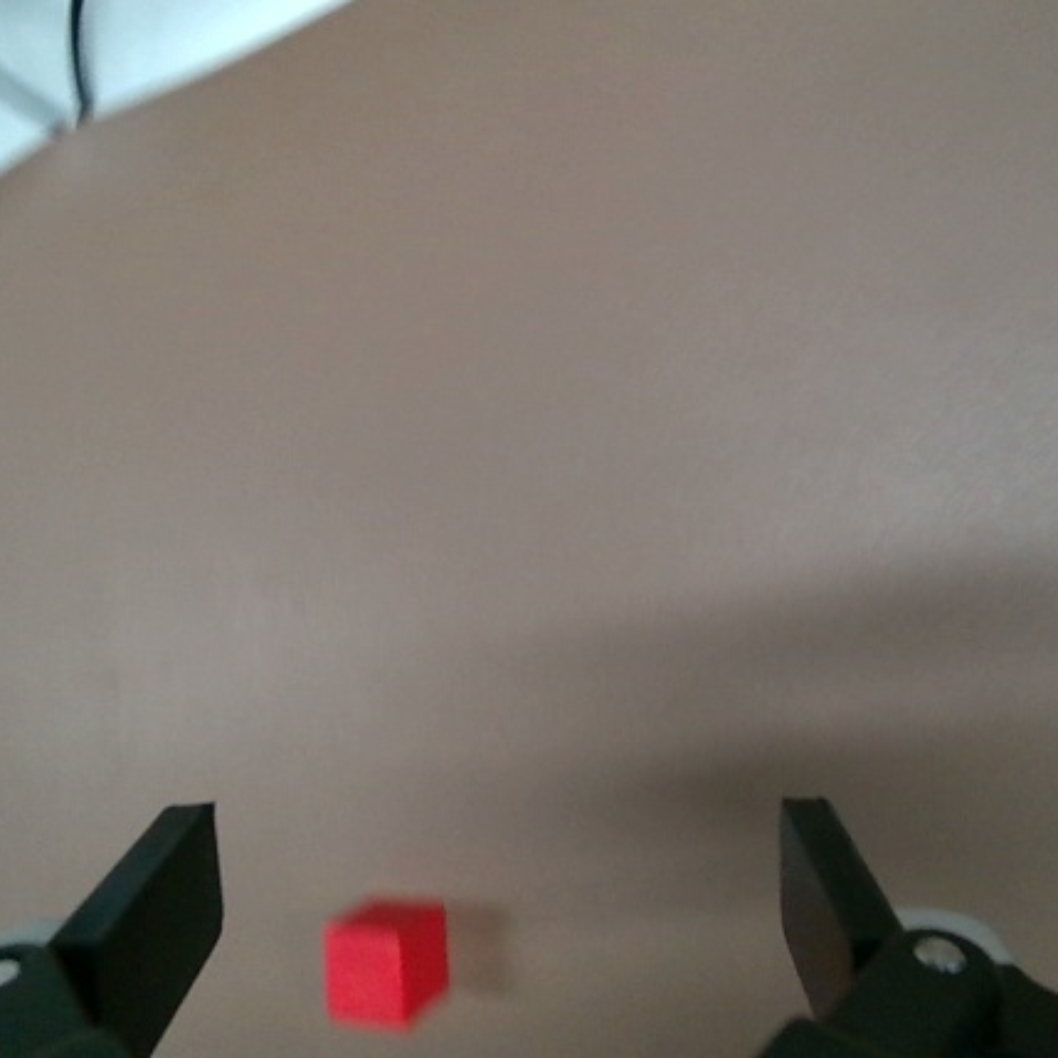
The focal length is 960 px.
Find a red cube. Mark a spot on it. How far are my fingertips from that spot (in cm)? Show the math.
Where the fingertips would meet: pixel (500, 817), depth ≈ 16.4 cm
Red cube: pixel (385, 960), depth ≈ 36.0 cm
Forward = object depth − fingertip depth = 36.0 − 16.4 = 19.6 cm
Right of the fingertips ≈ -5.7 cm
Down from the fingertips ≈ 12.7 cm
Distance = √(forward² + right² + down²) = √(19.6² + (-5.7)² + 12.7²) = 24.0 cm
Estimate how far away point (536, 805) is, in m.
0.372
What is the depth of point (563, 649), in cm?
37.0
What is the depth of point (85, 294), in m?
0.481
